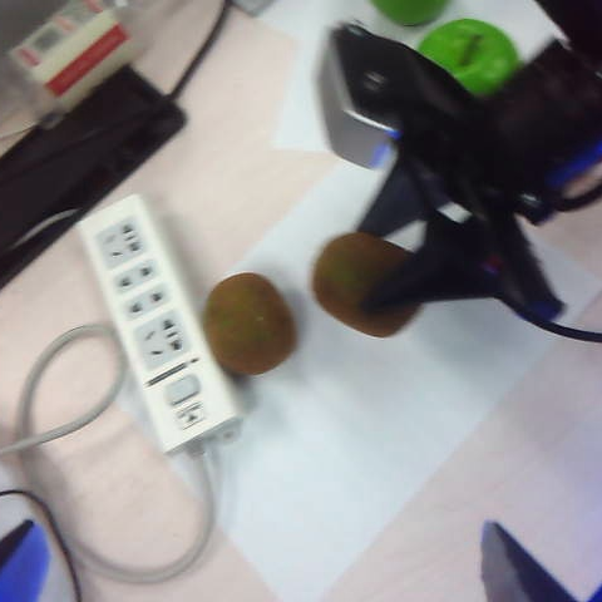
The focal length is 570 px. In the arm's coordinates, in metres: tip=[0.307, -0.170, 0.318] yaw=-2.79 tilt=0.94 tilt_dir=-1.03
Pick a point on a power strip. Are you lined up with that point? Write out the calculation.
Power strip: at (191, 400)
Going straight down, the gripper lands at: (413, 547)
Offset right in the picture ≈ -0.137 m
Offset up in the picture ≈ 0.085 m
Picture right, in the arm's axes = (cos(yaw), sin(yaw)) = (cos(-2.79), sin(-2.79)) = (-0.939, -0.344)
Picture up, in the arm's axes = (-sin(yaw), cos(yaw)) = (0.344, -0.939)
Move = offset right * picture right + offset up * picture up = -0.137 * (-0.939, -0.344) + 0.085 * (0.344, -0.939) = (0.158, -0.033) m
Goal = tip + move = (0.307, -0.170) + (0.158, -0.033) = (0.465, -0.203) m
Distance to move = sqrt(0.158^2 + (-0.033)^2) = 0.161 m
Lined up (within 0.02 m)? 0.161 >= 0.02, so no
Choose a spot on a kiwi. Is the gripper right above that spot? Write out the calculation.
Kiwi: at (248, 325)
Going straight down, the gripper lands at: (413, 547)
Offset right in the picture ≈ -0.094 m
Offset up in the picture ≈ 0.129 m
Picture right, in the arm's axes = (cos(yaw), sin(yaw)) = (cos(-2.79), sin(-2.79)) = (-0.939, -0.344)
Picture up, in the arm's axes = (-sin(yaw), cos(yaw)) = (0.344, -0.939)
Move = offset right * picture right + offset up * picture up = -0.094 * (-0.939, -0.344) + 0.129 * (0.344, -0.939) = (0.133, -0.089) m
Goal = tip + move = (0.307, -0.170) + (0.133, -0.089) = (0.440, -0.259) m
Distance to move = sqrt(0.133^2 + (-0.089)^2) = 0.160 m
Lined up (within 0.02 m)? 0.160 >= 0.02, so no
